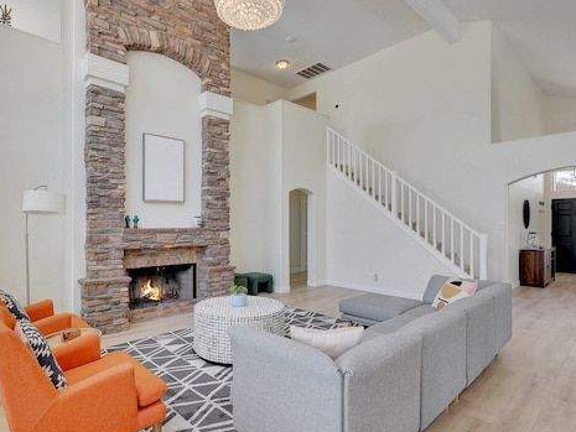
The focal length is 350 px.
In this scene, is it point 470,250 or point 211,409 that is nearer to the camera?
point 211,409

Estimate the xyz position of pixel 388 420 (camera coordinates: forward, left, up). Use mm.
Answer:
(1735, -486, -1009)

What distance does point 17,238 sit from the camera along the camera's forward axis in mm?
4080

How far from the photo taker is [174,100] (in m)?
5.25

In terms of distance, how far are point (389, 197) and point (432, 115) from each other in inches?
70.3

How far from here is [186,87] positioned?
5411mm

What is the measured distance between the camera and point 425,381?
2.10 metres

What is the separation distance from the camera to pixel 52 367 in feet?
5.60

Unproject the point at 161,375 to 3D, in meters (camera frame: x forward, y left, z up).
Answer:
(2.96, 1.14, -1.43)

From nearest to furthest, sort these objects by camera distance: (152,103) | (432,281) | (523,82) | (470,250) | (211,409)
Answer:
(211,409) → (432,281) → (152,103) → (470,250) → (523,82)

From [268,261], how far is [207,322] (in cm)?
363

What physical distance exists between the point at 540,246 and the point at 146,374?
30.0ft

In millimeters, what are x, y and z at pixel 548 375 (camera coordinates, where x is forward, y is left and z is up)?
(3243, -2264, -1409)

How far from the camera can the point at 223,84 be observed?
5.77 metres

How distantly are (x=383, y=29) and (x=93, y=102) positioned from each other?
5648mm

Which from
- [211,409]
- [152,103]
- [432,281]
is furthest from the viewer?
[152,103]

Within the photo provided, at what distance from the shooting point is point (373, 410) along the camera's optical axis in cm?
162

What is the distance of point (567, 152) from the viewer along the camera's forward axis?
5800 millimetres

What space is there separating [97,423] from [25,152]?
13.3 ft

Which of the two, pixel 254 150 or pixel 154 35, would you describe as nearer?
pixel 154 35

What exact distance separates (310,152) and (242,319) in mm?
4971

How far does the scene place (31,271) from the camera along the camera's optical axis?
4182mm
